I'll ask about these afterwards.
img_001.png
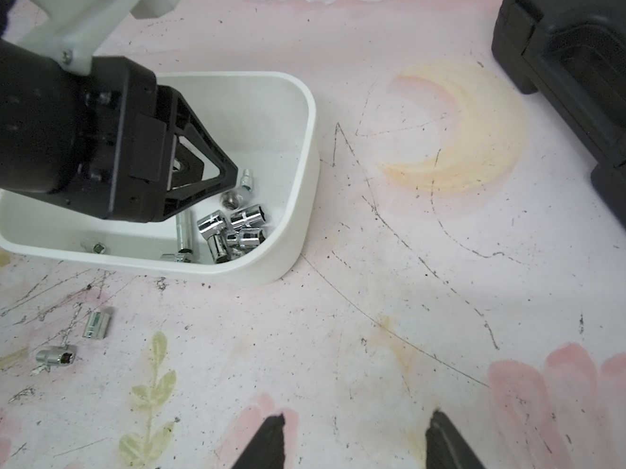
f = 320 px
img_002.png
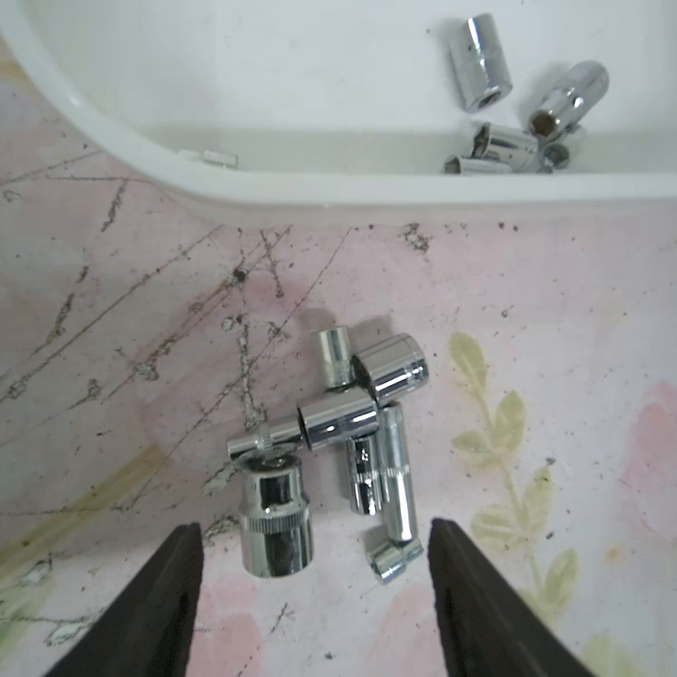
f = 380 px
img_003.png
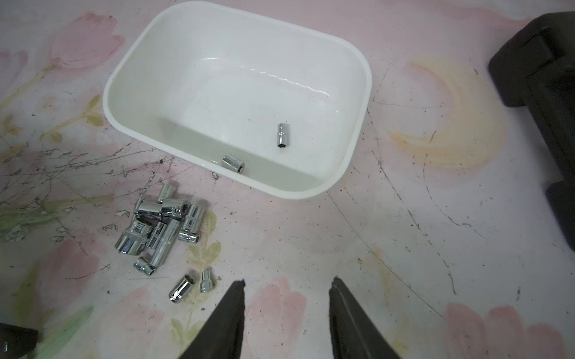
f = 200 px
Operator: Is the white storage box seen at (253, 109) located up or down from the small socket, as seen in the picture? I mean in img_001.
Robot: Up
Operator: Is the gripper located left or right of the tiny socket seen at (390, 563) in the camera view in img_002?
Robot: Left
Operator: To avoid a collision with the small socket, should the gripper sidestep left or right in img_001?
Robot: Right
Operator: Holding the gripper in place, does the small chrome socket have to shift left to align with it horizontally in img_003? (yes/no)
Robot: No
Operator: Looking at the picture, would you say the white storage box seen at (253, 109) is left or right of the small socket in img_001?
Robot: Right
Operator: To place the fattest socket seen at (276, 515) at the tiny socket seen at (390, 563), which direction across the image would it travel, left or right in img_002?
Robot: Right
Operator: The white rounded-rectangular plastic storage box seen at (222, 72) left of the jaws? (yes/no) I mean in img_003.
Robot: Yes
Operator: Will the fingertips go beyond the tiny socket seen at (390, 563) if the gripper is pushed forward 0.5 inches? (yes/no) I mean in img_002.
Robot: No
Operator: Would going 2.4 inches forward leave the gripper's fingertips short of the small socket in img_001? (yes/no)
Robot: Yes
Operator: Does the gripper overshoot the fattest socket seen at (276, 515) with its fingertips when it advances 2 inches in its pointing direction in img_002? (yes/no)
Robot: Yes
